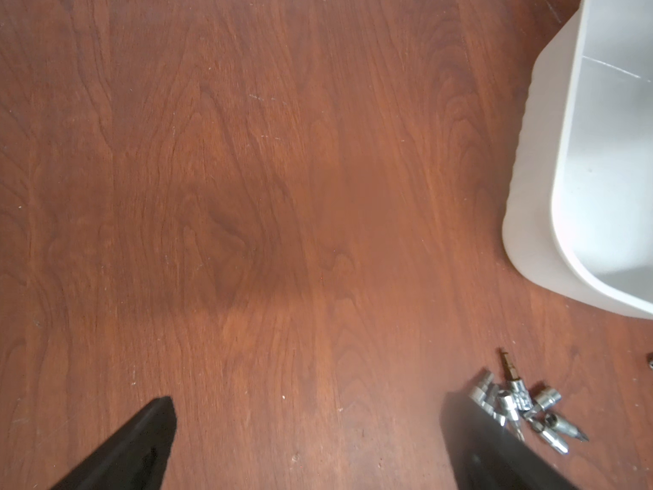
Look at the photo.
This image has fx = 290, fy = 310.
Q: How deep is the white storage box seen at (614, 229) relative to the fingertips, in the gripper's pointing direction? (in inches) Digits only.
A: 6.6
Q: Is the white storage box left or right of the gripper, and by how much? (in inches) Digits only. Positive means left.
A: -10.6
